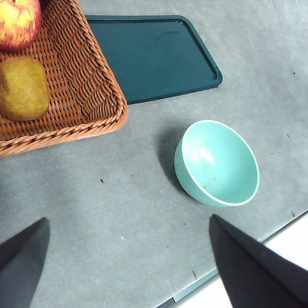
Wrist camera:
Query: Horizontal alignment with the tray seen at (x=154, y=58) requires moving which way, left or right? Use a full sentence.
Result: With the gripper as reference, the tray seen at (x=154, y=58) sits to the right.
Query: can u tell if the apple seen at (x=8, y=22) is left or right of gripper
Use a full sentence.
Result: To center on the apple seen at (x=8, y=22), the arm must translate left.
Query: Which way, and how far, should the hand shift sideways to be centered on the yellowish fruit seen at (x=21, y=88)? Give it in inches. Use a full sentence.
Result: Seen from the wrist camera, the yellowish fruit seen at (x=21, y=88) is offset from the fingertips by 4.5 in left.
